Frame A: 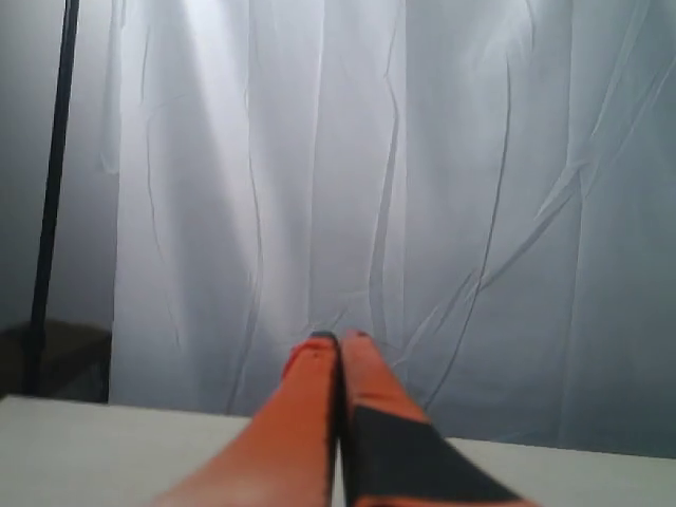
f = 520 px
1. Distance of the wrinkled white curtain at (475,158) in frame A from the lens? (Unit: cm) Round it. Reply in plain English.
Close to 80 cm.
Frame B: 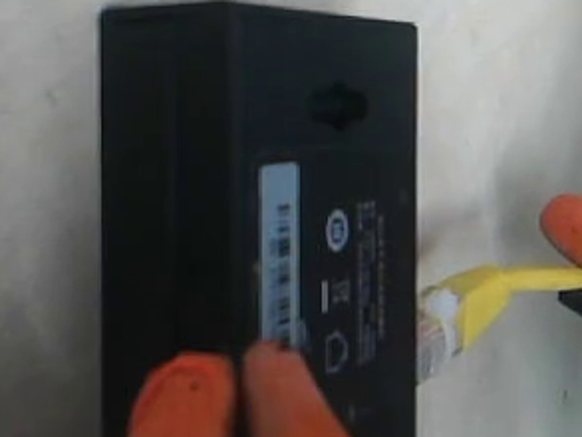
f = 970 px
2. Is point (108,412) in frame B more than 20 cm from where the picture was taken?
nope
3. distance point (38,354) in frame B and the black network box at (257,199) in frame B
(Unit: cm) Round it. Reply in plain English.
Just about 4 cm.
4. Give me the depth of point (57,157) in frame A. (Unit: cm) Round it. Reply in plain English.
Somewhere near 79 cm.
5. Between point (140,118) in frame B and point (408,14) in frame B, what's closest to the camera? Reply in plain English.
point (140,118) in frame B
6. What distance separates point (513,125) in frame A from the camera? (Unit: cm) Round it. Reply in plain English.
80 cm, roughly.
